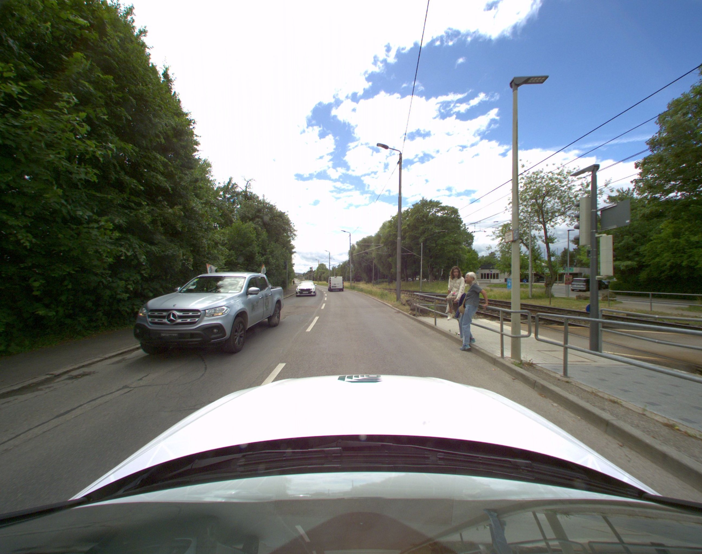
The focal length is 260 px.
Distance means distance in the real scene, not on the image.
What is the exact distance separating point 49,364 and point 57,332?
85.5 inches

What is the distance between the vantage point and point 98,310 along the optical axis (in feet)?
24.0

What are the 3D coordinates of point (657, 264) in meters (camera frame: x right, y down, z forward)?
(29.01, -0.99, 25.24)

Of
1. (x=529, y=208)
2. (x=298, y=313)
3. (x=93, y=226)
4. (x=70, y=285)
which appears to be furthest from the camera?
(x=529, y=208)

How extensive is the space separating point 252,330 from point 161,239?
481 centimetres

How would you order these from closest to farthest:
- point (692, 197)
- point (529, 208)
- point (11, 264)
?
point (11, 264)
point (692, 197)
point (529, 208)

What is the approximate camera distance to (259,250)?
22076mm

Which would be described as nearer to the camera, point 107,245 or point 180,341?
point 180,341

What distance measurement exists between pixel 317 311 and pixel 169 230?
22.0 ft

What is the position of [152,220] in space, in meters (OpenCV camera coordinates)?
(-5.98, -1.61, 7.74)

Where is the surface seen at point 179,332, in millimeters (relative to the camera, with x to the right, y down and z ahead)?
(-3520, 1122, 5255)

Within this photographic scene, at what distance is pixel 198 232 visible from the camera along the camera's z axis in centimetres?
1021

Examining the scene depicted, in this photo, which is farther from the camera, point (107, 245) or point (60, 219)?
point (107, 245)

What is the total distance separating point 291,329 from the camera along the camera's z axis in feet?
26.7

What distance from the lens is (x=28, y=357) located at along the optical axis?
5.07 metres

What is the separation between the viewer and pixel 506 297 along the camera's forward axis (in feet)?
73.7

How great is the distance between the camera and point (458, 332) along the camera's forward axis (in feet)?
19.6

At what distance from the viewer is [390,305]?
13.6m

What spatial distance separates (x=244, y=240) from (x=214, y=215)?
1107cm

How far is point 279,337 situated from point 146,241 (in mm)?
5646

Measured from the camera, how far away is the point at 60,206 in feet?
16.4

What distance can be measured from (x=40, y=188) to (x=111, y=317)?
4530mm

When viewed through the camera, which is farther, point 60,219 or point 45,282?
point 60,219
